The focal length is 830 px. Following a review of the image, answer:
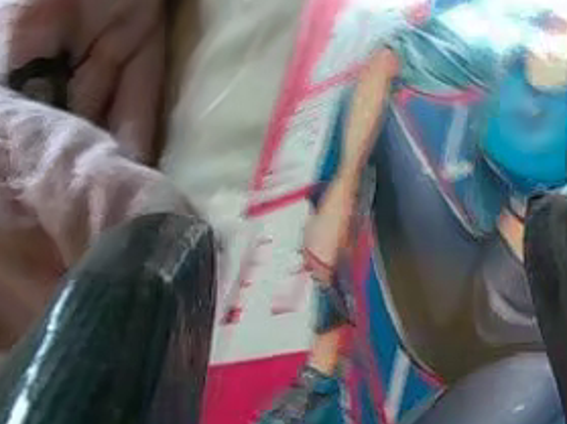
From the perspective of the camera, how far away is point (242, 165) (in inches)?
10.55

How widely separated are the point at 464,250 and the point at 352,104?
0.067 metres

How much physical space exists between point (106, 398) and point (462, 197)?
0.127 metres

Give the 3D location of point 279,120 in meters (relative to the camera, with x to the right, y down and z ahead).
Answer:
(-0.001, -0.028, 0.257)

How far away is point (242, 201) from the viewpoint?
258mm

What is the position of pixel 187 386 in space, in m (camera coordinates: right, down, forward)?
(-0.009, 0.017, 0.079)

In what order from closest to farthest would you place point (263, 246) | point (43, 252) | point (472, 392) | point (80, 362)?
point (80, 362), point (472, 392), point (263, 246), point (43, 252)

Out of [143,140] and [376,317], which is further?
[143,140]

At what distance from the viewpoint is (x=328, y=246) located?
0.212m

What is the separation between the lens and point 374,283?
193 mm

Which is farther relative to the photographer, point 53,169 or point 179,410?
point 53,169

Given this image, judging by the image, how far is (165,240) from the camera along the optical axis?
0.085 metres

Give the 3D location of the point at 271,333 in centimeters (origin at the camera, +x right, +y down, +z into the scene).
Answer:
(-0.3, 3.3, 22.1)

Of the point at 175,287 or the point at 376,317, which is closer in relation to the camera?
the point at 175,287

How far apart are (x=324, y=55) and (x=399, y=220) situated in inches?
2.95

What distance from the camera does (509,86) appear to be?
17.6cm

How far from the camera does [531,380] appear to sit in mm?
151

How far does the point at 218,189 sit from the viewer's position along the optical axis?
0.903ft

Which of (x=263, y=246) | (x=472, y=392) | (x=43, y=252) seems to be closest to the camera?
(x=472, y=392)

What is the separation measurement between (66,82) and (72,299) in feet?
0.914

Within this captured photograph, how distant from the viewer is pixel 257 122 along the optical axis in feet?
0.902

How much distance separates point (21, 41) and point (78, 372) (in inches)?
11.63

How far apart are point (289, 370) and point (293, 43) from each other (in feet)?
0.363
